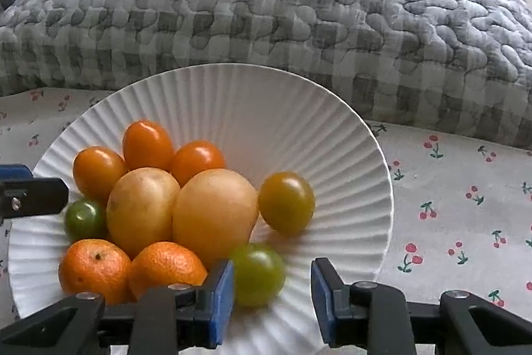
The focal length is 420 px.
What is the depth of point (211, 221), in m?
0.193
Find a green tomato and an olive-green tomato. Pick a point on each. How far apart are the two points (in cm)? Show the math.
Green tomato: at (257, 275), depth ≈ 17.9 cm
Olive-green tomato: at (287, 202), depth ≈ 20.2 cm
Gap across the image ≈ 3.3 cm
Depth gap = 20.2 - 17.9 = 2.3 cm
Total distance = √(gap across the image² + depth gap²) = √(3.3² + 2.3²) = 4.0 cm
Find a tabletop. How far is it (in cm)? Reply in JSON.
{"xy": [527, 239], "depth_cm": 22.2}
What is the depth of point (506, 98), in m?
0.250
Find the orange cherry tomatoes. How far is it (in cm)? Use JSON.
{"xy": [148, 143], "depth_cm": 23.0}
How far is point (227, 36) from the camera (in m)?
0.294
